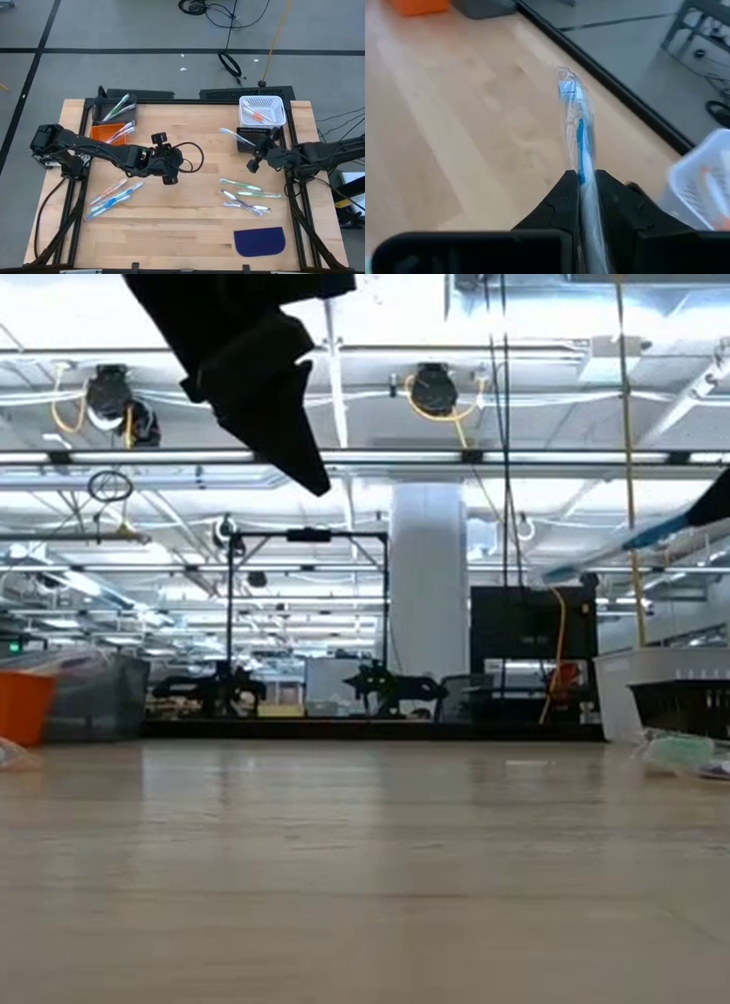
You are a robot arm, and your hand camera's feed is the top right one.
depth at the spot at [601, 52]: 7 feet
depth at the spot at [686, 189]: 1 foot
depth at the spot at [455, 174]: 1 foot
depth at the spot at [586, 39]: 8 feet
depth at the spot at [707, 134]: 6 feet
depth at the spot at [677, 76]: 7 feet
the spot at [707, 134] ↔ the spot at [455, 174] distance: 6 feet
